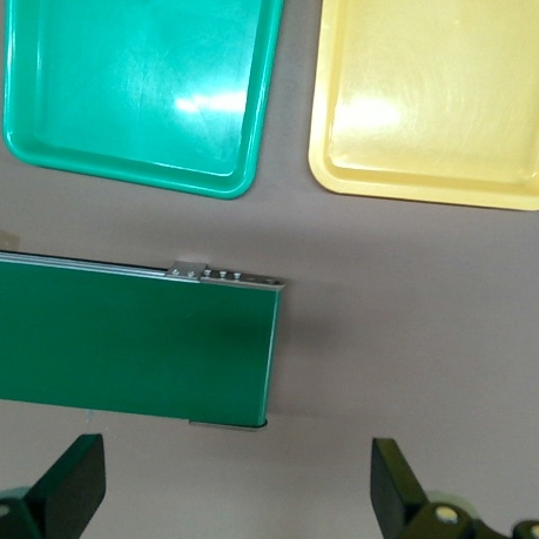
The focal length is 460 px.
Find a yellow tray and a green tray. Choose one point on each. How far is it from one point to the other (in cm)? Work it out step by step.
Yellow tray: at (450, 100), depth ≈ 45.2 cm
Green tray: at (132, 91), depth ≈ 45.6 cm
Offset in the image plane ≈ 32.0 cm
Depth offset = 45.6 - 45.2 = 0.4 cm
Total distance = √(offset in the image plane² + depth offset²) = √(32.0² + 0.4²) = 32.0 cm
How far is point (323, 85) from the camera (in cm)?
43.1
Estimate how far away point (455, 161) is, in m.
0.47
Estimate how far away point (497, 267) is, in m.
0.50
